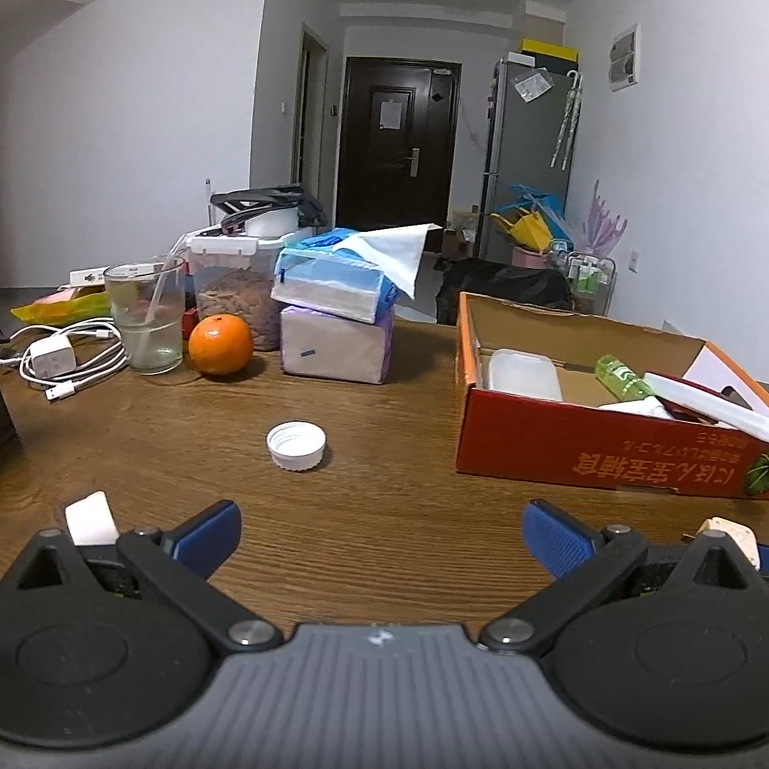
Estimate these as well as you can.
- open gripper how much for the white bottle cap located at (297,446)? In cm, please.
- Approximately 4.1 cm.
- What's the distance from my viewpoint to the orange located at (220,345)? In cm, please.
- It's 38.4 cm away.
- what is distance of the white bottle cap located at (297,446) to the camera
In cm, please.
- Depth: 30.0 cm.
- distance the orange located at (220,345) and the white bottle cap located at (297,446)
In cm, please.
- Just about 14.7 cm.
